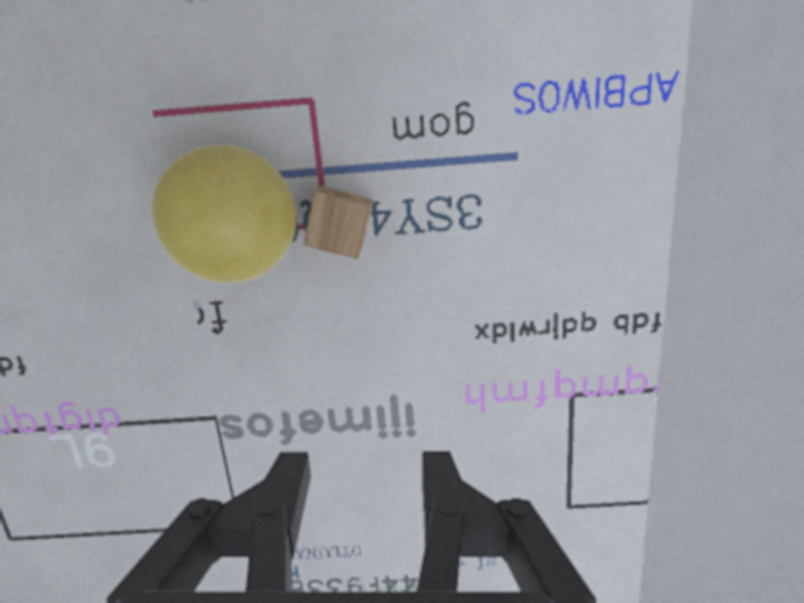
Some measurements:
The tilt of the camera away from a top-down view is 18 deg.
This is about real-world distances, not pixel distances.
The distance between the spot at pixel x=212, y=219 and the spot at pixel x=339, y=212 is 0.061 meters.
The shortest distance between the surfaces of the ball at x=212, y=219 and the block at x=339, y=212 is 0.005 meters.
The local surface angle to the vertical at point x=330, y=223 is 90 deg.
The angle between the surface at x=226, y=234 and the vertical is 70 deg.
